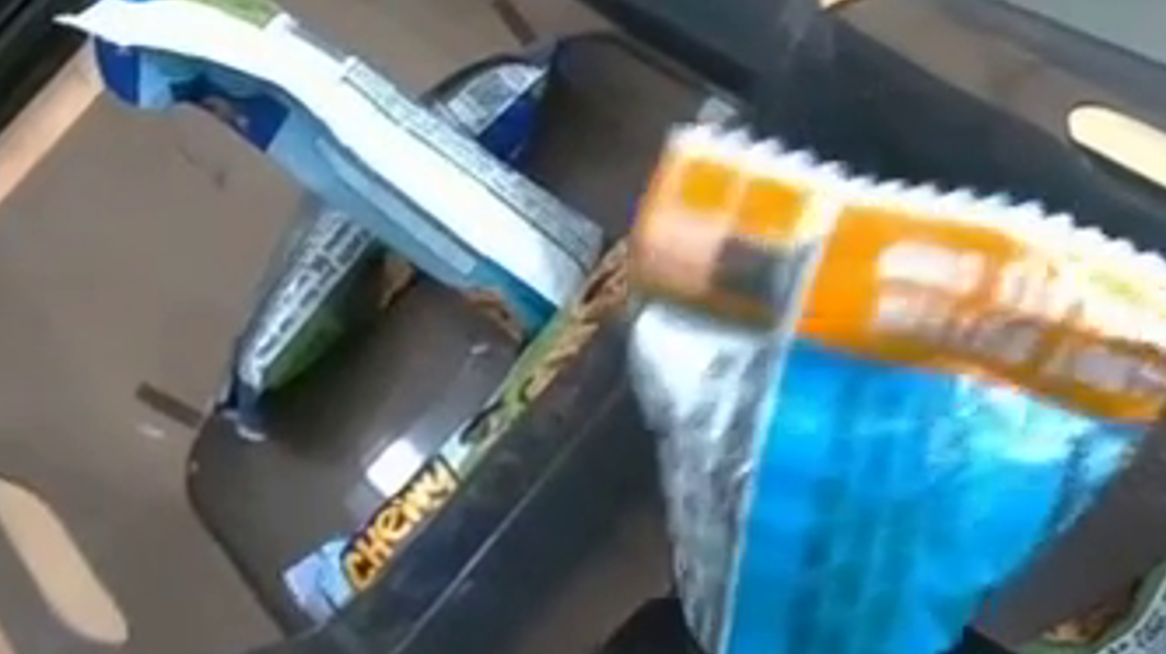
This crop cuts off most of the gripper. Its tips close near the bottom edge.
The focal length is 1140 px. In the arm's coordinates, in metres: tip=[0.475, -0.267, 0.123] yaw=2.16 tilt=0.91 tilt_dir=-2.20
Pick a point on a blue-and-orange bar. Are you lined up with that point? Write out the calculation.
Blue-and-orange bar: pixel (849, 568)
Where the gripper would land, going straight down: (783, 641)
Gap right in the picture ≈ 0.014 m
Gap up in the picture ≈ -0.004 m
Picture right, in the arm's axes = (cos(yaw), sin(yaw)) = (cos(2.16), sin(2.16)) = (-0.556, 0.831)
Picture up, in the arm's axes = (-sin(yaw), cos(yaw)) = (-0.831, -0.556)
Move = gap right * picture right + gap up * picture up = 0.014 * (-0.556, 0.831) + (-0.004) * (-0.831, -0.556) = (-0.004, 0.014) m
Target = tip + move = (0.475, -0.267) + (-0.004, 0.014) = (0.471, -0.253) m
Length of the move = sqrt((-0.004)^2 + 0.014^2) = 0.015 m
Lined up (within 0.02 m)? 0.015 < 0.02, so yes
